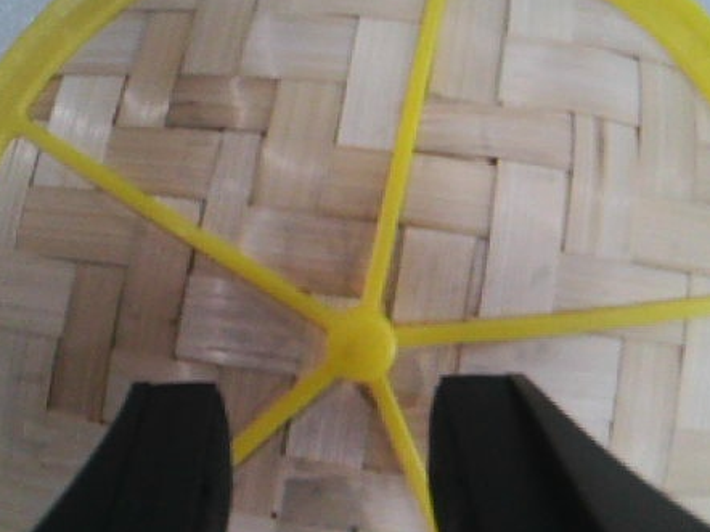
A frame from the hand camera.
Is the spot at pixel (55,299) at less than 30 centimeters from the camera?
yes

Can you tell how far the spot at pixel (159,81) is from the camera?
18.0 centimeters

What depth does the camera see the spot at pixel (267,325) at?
16.8 centimeters

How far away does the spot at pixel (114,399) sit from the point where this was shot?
17.2 centimeters

